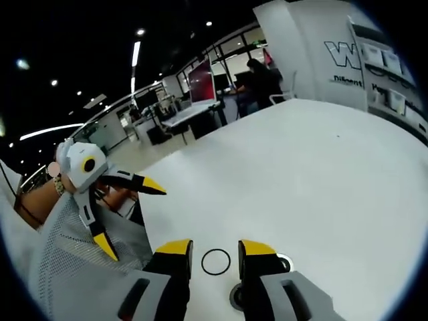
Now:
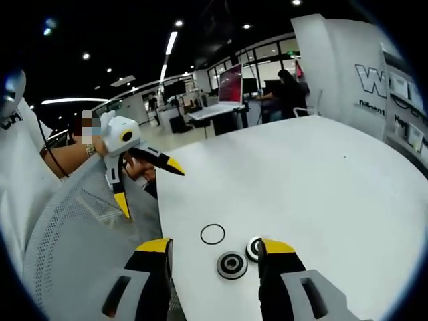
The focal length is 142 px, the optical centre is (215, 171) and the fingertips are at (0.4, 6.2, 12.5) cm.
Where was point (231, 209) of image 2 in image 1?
[224, 223]
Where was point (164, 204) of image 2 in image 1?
[153, 231]
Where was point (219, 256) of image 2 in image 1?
[231, 288]
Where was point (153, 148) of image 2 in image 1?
[124, 171]
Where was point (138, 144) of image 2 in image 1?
[105, 170]
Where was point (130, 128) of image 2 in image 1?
[90, 154]
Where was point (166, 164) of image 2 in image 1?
[143, 186]
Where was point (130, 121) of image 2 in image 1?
[90, 146]
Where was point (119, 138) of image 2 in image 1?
[81, 169]
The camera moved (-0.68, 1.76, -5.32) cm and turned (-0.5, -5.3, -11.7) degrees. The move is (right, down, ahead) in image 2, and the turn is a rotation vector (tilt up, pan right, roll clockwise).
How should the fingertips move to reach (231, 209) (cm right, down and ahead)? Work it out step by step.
Match in image 1: (224, 223)
Lens distortion: too large to triangulate
Depth ≈ 26.8 cm
Right of the camera ≈ 3.2 cm
Down from the camera ≈ 7.5 cm
Offset = (right, down, depth) - fingertips = (3.2, 7.5, 26.8) - (0.4, 6.2, 12.5) = (2.8, 1.3, 14.3) cm
If I closed now, would that point be between the fingertips? no
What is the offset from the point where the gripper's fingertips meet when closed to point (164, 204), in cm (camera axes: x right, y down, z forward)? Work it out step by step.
Match in image 1: (153, 231)
Lens distortion: too large to triangulate
Depth ≈ 30.9 cm
Right of the camera ≈ -11.8 cm
Down from the camera ≈ 7.9 cm
Offset = (right, down, depth) - fingertips = (-11.8, 7.9, 30.9) - (0.4, 6.2, 12.5) = (-12.2, 1.7, 18.4) cm
If I closed now, would that point be between the fingertips? no
